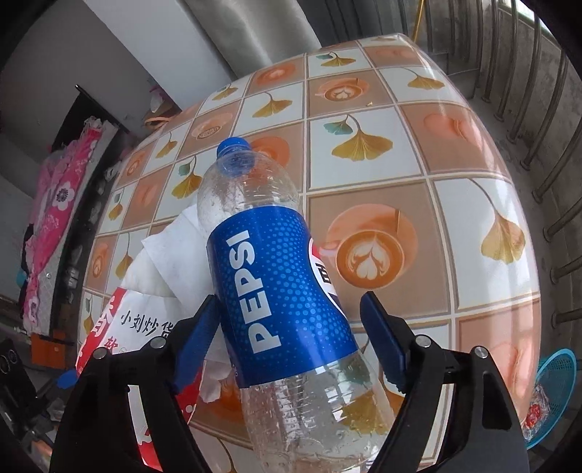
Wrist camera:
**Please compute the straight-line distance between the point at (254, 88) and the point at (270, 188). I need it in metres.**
The distance is about 0.267m.

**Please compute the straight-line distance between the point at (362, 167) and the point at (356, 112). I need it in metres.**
The distance is about 0.078m.

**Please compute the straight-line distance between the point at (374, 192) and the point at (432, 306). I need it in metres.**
The distance is about 0.089m.

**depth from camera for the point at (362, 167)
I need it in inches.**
About 6.5in from the camera.

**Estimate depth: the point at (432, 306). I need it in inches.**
I'd estimate 4.2in.

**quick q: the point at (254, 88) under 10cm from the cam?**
No

